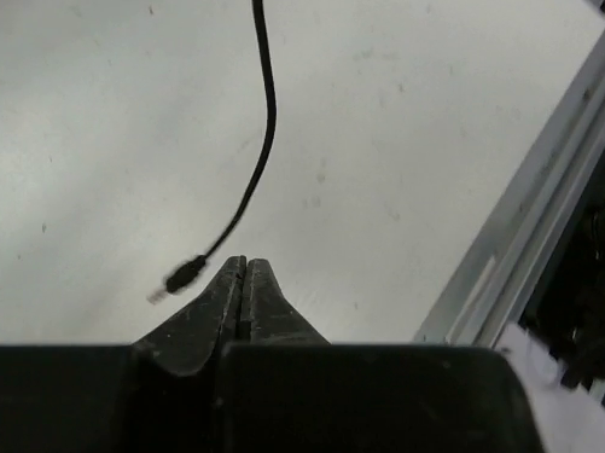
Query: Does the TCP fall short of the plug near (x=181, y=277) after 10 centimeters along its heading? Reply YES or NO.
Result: NO
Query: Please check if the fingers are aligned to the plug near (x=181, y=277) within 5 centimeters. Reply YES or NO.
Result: NO
